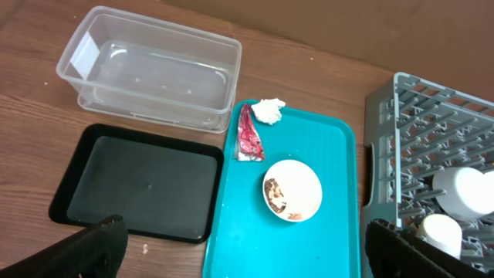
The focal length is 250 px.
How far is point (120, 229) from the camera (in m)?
0.092
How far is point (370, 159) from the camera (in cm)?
60.5
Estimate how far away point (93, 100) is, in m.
0.510
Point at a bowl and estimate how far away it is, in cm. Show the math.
Position in the image: (292, 189)
Edge pixels: (269, 168), (314, 213)
Size in the image = √((314 - 269)² + (213 - 168)²) = 64 px
True size ≈ 12.3 cm
Distance = focal length · true size / size in the image = 250 · 12.3 / 64 = 48.0 cm
